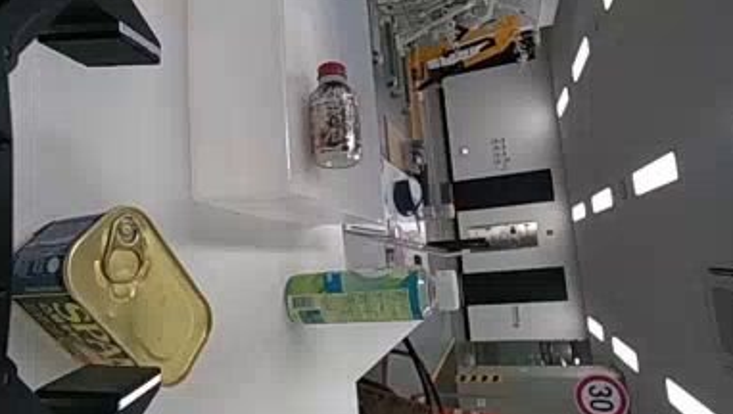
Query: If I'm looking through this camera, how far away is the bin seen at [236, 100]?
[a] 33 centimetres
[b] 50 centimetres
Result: a
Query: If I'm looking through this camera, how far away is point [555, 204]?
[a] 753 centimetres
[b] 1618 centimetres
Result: a
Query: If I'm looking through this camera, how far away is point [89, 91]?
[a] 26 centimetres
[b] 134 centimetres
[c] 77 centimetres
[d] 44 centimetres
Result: a
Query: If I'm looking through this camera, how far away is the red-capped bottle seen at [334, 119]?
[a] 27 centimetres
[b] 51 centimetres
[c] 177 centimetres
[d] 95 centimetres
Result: b
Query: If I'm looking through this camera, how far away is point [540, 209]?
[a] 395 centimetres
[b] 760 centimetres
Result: b
